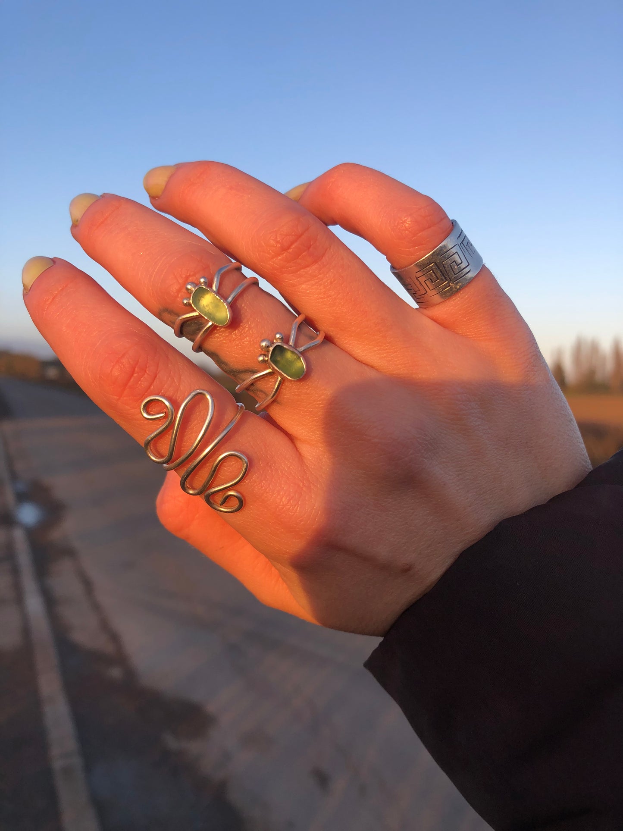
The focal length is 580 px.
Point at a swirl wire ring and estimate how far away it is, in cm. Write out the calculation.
Position in the image: (193, 447)
Endpoints: (156, 396), (239, 509)
Size in pixels = √((239 - 156)² + (509 - 396)²) = 140 px
Physical size ≈ 2.9 cm
Depth = focal length × physical size / size in pixels = 580 × 2.9 / 140 = 12.0 cm
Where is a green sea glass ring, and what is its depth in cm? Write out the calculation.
Position in the image: (282, 362)
Endpoints: (255, 408), (304, 315)
Size in pixels = √((304 - 255)² + (408 - 315)²) = 105 px
Physical size ≈ 2.1 cm
Depth = focal length × physical size / size in pixels = 580 × 2.1 / 105 = 11.6 cm
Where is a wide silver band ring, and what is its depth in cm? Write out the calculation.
Position in the image: (441, 269)
Endpoints: (409, 293), (473, 245)
Size in pixels = √((473 - 409)² + (293 - 245)²) = 80 px
Physical size ≈ 1.7 cm
Depth = focal length × physical size / size in pixels = 580 × 1.7 / 80 = 12.3 cm
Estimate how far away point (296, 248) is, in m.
0.119
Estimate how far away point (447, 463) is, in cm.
12.7
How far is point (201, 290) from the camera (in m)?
0.116
